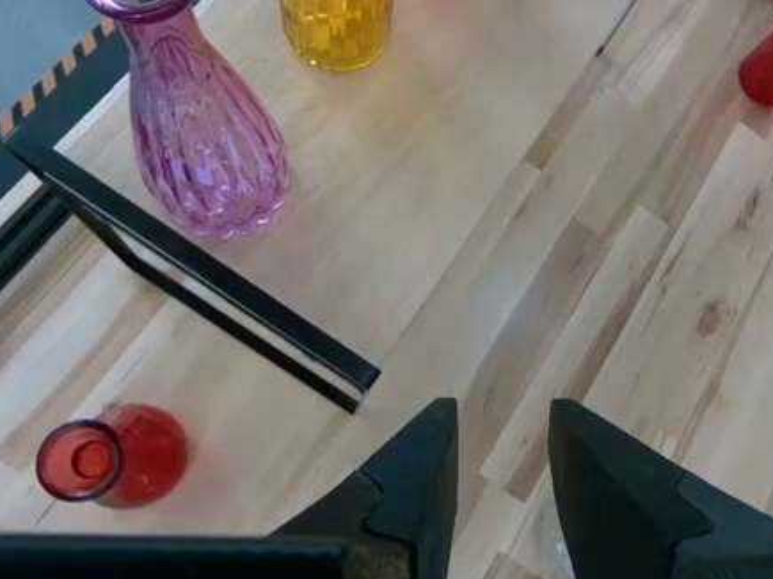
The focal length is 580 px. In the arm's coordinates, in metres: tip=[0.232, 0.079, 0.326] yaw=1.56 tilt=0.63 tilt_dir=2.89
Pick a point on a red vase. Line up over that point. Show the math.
Red vase: at (109, 459)
Where the gripper would land: (396, 463)
Gap right in the picture: about -0.164 m
Gap up in the picture: about -0.001 m
Picture right, in the arm's axes = (cos(yaw), sin(yaw)) = (cos(1.56), sin(1.56)) = (0.011, 1.000)
Picture up, in the arm's axes = (-sin(yaw), cos(yaw)) = (-1.000, 0.011)
Move = gap right * picture right + gap up * picture up = -0.164 * (0.011, 1.000) + (-0.001) * (-1.000, 0.011) = (-0.001, -0.164) m
New position = tip + move = (0.232, 0.079) + (-0.001, -0.164) = (0.231, -0.085) m
Length of the move = sqrt((-0.001)^2 + (-0.164)^2) = 0.164 m
Lined up already (within 0.02 m)? 0.164 >= 0.02, so no
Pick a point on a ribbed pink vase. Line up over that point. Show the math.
Ribbed pink vase: at (208, 135)
Where the gripper would land: (396, 463)
Gap right in the picture: about -0.096 m
Gap up in the picture: about 0.127 m
Picture right, in the arm's axes = (cos(yaw), sin(yaw)) = (cos(1.56), sin(1.56)) = (0.011, 1.000)
Picture up, in the arm's axes = (-sin(yaw), cos(yaw)) = (-1.000, 0.011)
Move = gap right * picture right + gap up * picture up = -0.096 * (0.011, 1.000) + 0.127 * (-1.000, 0.011) = (-0.128, -0.095) m
New position = tip + move = (0.232, 0.079) + (-0.128, -0.095) = (0.104, -0.016) m
Length of the move = sqrt((-0.128)^2 + (-0.095)^2) = 0.159 m
Lined up already (within 0.02 m)? 0.159 >= 0.02, so no
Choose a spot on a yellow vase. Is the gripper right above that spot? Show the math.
Yellow vase: at (338, 29)
Where the gripper would land: (396, 463)
Gap right in the picture: about -0.049 m
Gap up in the picture: about 0.218 m
Picture right, in the arm's axes = (cos(yaw), sin(yaw)) = (cos(1.56), sin(1.56)) = (0.011, 1.000)
Picture up, in the arm's axes = (-sin(yaw), cos(yaw)) = (-1.000, 0.011)
Move = gap right * picture right + gap up * picture up = -0.049 * (0.011, 1.000) + 0.218 * (-1.000, 0.011) = (-0.219, -0.047) m
New position = tip + move = (0.232, 0.079) + (-0.219, -0.047) = (0.013, 0.032) m
Length of the move = sqrt((-0.219)^2 + (-0.047)^2) = 0.224 m
Lined up (within 0.02 m)? 0.224 >= 0.02, so no
